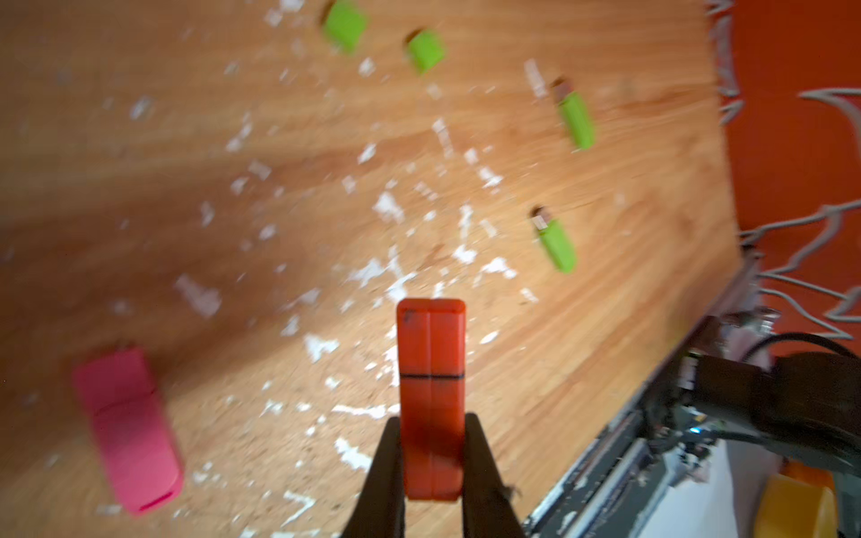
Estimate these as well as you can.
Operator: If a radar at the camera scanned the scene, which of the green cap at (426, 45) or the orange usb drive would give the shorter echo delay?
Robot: the orange usb drive
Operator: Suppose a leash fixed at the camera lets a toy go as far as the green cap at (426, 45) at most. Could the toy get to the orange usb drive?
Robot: yes
